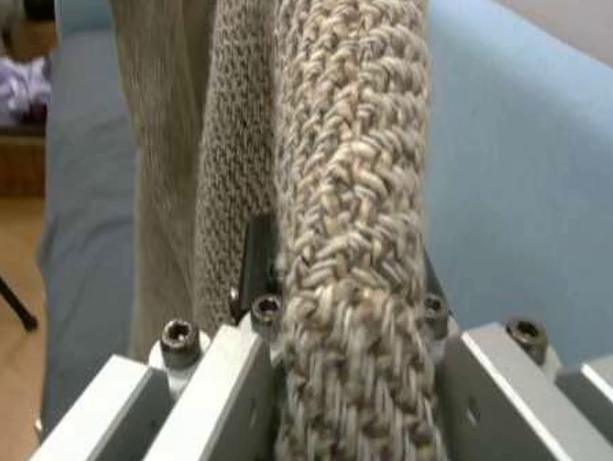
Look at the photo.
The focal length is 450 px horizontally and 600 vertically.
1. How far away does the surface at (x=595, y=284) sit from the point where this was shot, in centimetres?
53.8 cm.
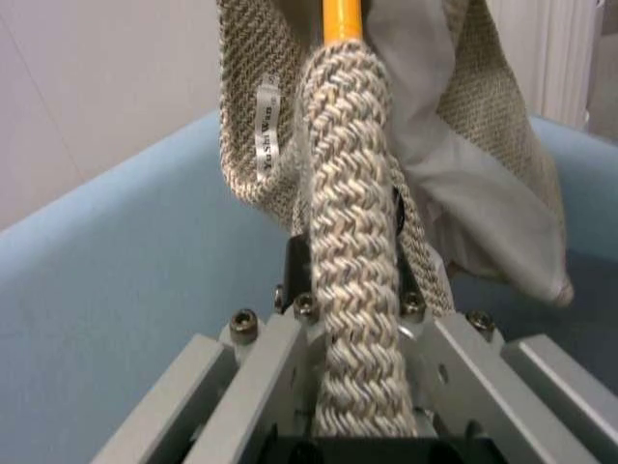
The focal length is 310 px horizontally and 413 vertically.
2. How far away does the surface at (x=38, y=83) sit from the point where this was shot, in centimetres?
50.3 cm.
